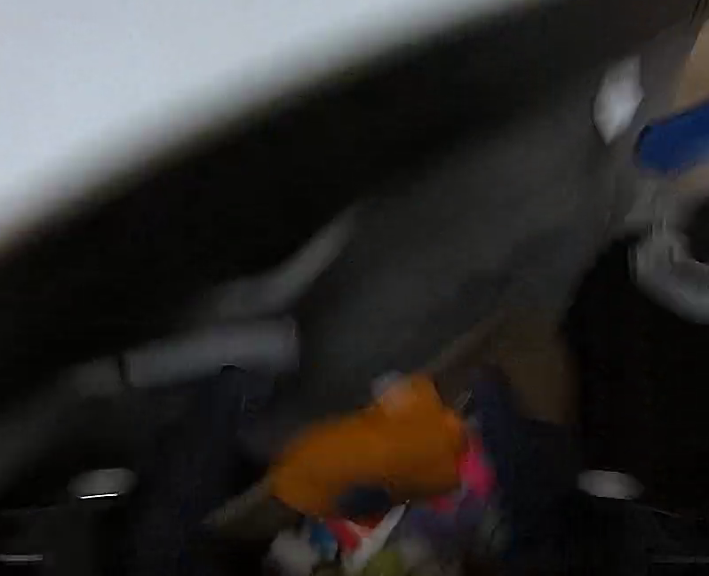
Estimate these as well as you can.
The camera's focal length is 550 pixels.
Q: Which one is less deep in the scene, the orange wrapper @ (380, 456) or the white table @ (176, 25)?
A: The orange wrapper.
Q: What's the distance from my viewpoint to pixel (392, 153)? Round it.
A: Around 19 cm.
Q: Give me the depth of pixel (391, 203). Round it.
A: Around 23 cm.
Q: Find the depth of pixel (531, 463). Round it.
A: Around 9 cm.
